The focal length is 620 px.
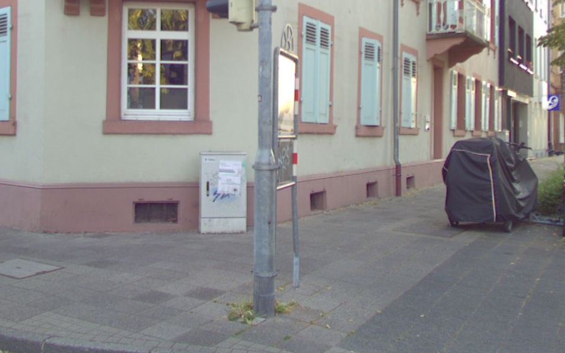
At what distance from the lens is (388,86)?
12999 mm

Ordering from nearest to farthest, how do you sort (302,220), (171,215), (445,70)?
(171,215) → (302,220) → (445,70)

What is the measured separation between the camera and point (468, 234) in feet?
28.2

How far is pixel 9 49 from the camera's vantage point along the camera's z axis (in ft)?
27.4

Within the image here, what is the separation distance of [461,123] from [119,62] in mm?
13622

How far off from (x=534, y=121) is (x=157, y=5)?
1160 inches

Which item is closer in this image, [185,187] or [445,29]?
[185,187]

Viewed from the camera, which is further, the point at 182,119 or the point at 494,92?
the point at 494,92

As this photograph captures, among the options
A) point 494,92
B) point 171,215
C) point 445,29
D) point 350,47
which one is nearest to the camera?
point 171,215

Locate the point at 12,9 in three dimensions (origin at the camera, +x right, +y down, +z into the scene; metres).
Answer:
(-3.83, -2.30, 8.31)

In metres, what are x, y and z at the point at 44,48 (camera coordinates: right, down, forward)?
(-3.14, -1.63, 7.81)

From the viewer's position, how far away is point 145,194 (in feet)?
26.8

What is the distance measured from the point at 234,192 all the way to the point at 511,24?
22219mm

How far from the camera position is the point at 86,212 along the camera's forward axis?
799 cm

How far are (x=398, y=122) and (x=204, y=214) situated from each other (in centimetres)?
636

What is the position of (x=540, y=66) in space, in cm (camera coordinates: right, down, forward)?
(1453, -613, 3682)

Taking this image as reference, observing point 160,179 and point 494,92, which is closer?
point 160,179

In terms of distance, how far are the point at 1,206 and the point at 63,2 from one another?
2.99 meters

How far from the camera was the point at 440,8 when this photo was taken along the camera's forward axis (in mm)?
16942

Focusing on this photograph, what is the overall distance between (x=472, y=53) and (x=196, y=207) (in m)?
11.4

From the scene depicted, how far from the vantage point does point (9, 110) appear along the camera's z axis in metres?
8.42

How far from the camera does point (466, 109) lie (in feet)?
63.5

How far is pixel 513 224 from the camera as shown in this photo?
901 cm
